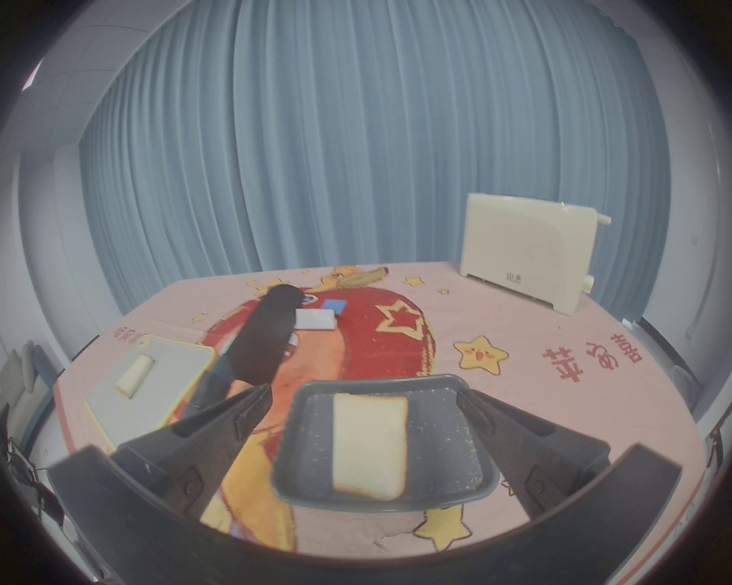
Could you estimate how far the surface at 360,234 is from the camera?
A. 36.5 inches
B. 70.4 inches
A. 36.5 inches
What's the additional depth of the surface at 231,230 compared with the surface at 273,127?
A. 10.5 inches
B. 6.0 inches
A. 10.5 inches
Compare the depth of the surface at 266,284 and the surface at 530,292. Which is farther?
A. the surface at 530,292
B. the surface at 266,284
B. the surface at 266,284
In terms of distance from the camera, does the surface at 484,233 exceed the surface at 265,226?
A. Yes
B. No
B. No
